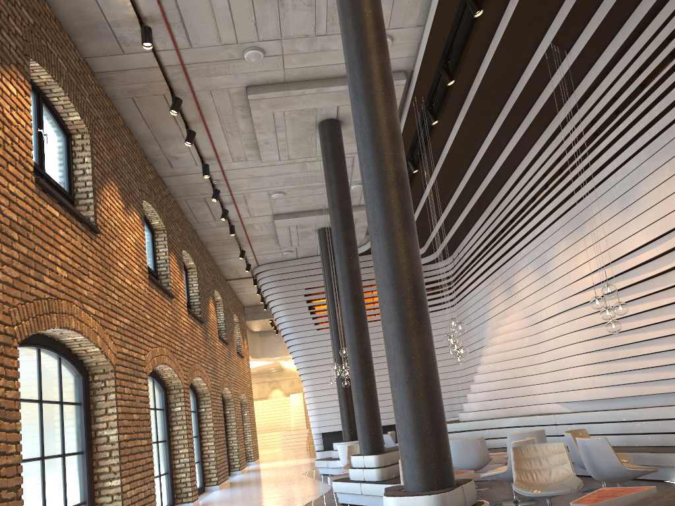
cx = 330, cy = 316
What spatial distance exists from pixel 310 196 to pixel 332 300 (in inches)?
107

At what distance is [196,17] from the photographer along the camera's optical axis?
6.90 meters

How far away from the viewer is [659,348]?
7.57 metres

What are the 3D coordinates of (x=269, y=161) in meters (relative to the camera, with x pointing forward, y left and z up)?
(10.57, 1.11, 2.82)

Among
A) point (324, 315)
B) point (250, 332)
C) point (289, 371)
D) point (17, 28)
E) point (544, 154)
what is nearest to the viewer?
point (17, 28)

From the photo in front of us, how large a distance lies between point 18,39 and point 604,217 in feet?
23.4

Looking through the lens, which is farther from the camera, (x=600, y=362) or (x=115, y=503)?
(x=600, y=362)

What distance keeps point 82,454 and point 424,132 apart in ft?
25.0

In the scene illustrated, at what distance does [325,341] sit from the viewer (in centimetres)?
1736

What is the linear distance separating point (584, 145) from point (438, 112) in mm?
2490

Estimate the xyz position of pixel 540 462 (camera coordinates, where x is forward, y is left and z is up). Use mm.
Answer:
(6138, -2212, -1553)

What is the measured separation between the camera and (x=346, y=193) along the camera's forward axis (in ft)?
30.1

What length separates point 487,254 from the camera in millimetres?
12795

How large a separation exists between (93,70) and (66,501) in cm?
541

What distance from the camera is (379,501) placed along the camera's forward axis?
8006mm

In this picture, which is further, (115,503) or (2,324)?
(115,503)

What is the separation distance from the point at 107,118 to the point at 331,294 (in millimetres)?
7317

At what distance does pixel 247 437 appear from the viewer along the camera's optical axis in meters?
21.1

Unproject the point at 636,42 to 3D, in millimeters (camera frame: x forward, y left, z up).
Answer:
(6798, -3575, 3199)

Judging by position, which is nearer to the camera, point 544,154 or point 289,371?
point 544,154

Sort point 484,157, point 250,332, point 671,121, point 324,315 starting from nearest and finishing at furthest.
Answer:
point 671,121 < point 484,157 < point 324,315 < point 250,332

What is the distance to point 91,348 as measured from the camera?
6.72 m

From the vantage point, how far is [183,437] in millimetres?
10741
